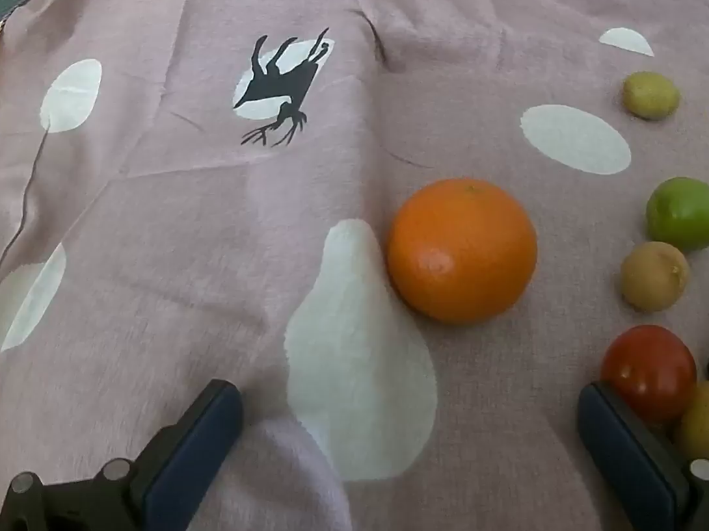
### Which vertical line of a 3x3 composition grid lies farther from the red tomato at column 648, row 372: right or left?
Options: left | right
left

### If the picture were mirrored vertically, on which side of the big orange at column 462, row 250 would the red tomato at column 648, row 372 show up, right or left?
Options: left | right
right

